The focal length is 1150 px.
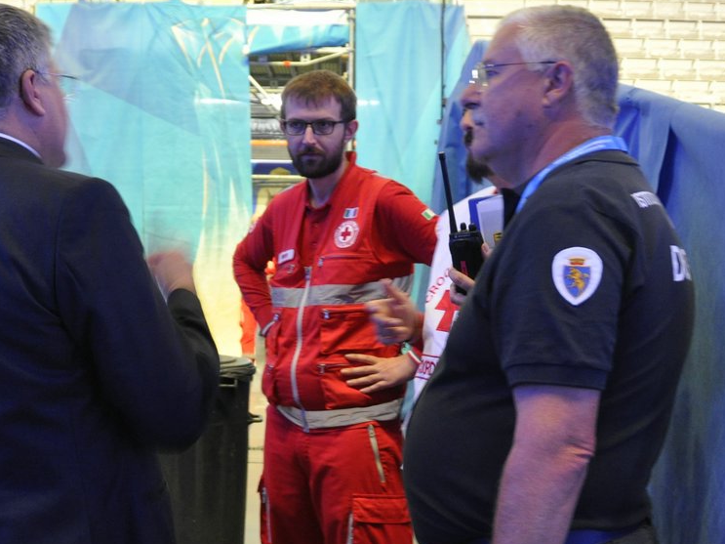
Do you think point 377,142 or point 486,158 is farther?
point 377,142

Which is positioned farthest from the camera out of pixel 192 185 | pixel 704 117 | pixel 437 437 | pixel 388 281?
pixel 192 185

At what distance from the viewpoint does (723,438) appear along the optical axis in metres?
2.49

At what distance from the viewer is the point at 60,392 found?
1.78m

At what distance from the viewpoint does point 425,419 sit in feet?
6.96

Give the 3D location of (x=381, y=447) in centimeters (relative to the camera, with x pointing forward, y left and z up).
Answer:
(358, -6, -55)

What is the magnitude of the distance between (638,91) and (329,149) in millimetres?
974

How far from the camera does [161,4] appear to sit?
1222 cm

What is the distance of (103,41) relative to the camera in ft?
40.5

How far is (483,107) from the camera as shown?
2151mm

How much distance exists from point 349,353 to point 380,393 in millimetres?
158

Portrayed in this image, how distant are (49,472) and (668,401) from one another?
105cm

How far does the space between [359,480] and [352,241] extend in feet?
2.52

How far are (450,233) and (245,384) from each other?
215 centimetres

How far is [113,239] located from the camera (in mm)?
1780

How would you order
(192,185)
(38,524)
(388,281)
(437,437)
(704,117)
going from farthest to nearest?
(192,185), (388,281), (704,117), (437,437), (38,524)

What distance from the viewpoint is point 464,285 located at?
3.11 meters

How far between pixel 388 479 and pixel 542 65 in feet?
5.84

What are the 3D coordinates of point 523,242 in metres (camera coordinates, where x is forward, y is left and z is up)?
(1.89, -0.26, 0.05)

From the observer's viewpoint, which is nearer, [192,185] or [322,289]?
[322,289]

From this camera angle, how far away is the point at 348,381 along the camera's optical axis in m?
3.55

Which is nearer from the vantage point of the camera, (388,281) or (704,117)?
(704,117)

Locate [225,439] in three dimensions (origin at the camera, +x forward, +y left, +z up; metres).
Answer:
(5.44, 0.65, -0.80)
